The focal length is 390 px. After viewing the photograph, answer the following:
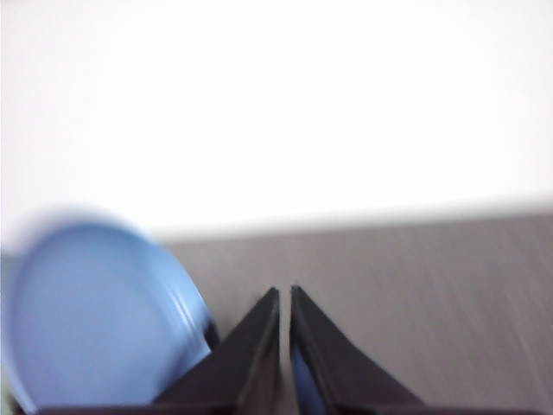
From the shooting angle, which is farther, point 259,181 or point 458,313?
point 259,181

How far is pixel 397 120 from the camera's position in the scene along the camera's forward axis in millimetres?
672

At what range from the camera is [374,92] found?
0.62 m

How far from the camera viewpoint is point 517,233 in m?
0.60

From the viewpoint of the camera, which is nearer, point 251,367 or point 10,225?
point 251,367

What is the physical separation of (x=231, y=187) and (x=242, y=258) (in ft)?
0.49

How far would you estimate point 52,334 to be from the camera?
0.28 meters

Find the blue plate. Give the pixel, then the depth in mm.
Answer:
[96,321], 308 mm

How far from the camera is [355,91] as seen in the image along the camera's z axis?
2.024 feet

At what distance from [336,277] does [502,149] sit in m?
0.38

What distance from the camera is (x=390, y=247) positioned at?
61.2cm

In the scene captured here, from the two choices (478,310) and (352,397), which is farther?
(478,310)

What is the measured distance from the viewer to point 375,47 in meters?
0.58

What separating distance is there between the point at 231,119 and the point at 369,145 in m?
0.25

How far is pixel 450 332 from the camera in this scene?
1.302ft

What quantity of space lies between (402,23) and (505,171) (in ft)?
1.05

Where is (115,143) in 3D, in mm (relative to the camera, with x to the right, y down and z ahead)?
(-295, -109, 686)

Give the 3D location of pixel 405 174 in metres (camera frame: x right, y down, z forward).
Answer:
(0.222, -0.058, 0.709)
